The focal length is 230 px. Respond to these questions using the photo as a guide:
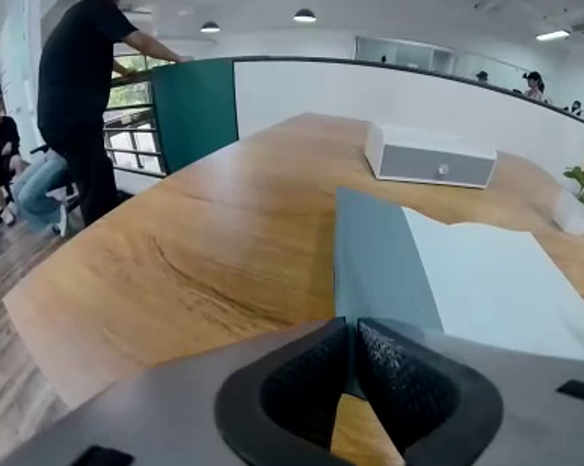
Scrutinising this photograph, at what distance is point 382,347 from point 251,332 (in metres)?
0.12

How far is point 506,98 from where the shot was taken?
531 mm

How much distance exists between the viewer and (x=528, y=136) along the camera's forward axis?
558mm

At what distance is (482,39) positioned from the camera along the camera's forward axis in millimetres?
2790

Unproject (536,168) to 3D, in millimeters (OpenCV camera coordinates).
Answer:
(874, -223, 512)

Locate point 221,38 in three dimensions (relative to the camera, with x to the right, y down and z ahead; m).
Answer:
(-2.057, -4.778, 4.683)

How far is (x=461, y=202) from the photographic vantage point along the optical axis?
324 millimetres

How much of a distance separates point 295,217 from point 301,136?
1.278ft

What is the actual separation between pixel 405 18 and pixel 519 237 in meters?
5.95

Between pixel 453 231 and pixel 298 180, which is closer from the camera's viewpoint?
pixel 453 231

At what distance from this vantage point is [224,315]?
19.6cm

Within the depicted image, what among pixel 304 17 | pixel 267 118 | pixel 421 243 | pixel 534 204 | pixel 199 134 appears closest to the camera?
pixel 421 243

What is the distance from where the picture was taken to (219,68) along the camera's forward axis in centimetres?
97.2

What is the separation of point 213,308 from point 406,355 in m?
0.17

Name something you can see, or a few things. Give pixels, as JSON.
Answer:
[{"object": "cover", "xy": [379, 261]}]

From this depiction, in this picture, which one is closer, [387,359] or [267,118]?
[387,359]

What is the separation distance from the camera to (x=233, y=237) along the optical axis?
0.907 feet

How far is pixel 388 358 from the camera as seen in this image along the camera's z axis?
8.1cm
